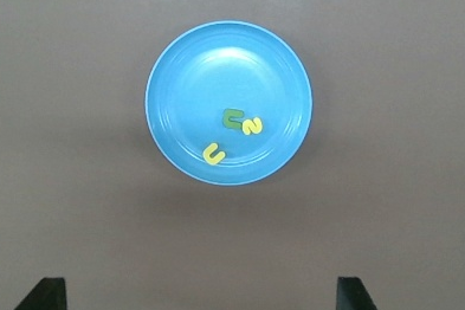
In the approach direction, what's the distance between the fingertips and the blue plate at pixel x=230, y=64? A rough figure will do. It's 40 centimeters.
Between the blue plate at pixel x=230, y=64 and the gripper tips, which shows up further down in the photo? In the photo, the gripper tips appear further down.
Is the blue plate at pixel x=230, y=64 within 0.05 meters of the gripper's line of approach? No.
